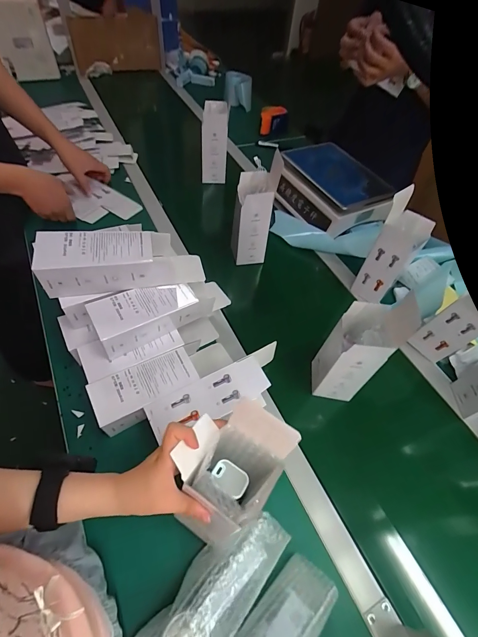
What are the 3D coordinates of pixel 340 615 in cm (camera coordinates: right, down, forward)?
(13.6, 39.9, 42.7)

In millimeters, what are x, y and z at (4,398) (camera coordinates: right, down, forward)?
(-936, 320, 1271)

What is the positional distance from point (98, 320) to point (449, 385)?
65.2 centimetres

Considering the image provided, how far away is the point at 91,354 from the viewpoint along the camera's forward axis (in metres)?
0.53

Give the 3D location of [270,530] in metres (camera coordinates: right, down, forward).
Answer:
(0.040, 0.274, 0.412)

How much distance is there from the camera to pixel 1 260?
83.7 centimetres

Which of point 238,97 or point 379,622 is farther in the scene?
point 238,97

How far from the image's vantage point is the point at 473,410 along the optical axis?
56.4 cm

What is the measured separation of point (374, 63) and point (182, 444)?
0.84m

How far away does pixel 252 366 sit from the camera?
0.53 m

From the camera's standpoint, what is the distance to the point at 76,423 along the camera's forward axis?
1.735ft

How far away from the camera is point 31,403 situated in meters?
1.29

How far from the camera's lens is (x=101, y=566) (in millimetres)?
390

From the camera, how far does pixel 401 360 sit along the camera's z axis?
69.7 cm

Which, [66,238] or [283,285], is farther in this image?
[283,285]

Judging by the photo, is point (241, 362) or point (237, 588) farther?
point (241, 362)

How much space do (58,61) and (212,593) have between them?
5.734 ft

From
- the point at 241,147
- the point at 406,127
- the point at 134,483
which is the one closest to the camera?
the point at 134,483

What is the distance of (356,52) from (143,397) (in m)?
0.86

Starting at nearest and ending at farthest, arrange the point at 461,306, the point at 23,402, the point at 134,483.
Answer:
the point at 134,483 < the point at 461,306 < the point at 23,402

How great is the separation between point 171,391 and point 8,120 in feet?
2.89

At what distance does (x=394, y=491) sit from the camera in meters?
0.84

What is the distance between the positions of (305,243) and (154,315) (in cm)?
48.8
